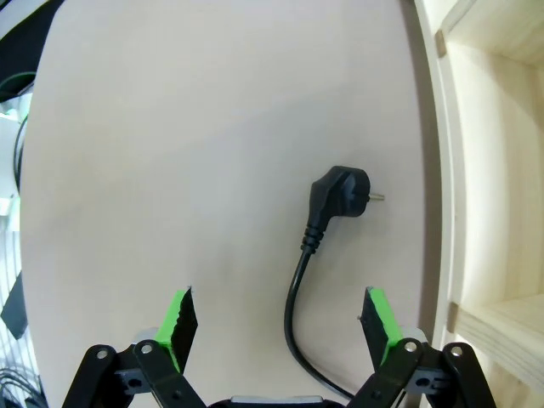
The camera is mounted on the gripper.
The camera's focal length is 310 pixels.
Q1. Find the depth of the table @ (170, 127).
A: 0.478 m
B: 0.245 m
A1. B: 0.245 m

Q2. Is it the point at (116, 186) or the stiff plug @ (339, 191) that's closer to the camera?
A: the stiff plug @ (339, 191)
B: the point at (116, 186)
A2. A: the stiff plug @ (339, 191)

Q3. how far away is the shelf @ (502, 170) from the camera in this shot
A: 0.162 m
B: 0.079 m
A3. A: 0.162 m

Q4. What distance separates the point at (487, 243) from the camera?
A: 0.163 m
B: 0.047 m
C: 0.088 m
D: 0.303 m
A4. A: 0.163 m

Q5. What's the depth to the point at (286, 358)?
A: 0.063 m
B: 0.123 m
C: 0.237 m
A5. C: 0.237 m

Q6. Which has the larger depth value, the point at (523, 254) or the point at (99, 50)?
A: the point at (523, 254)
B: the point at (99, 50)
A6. B: the point at (99, 50)

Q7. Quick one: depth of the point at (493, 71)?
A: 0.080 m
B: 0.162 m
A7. B: 0.162 m

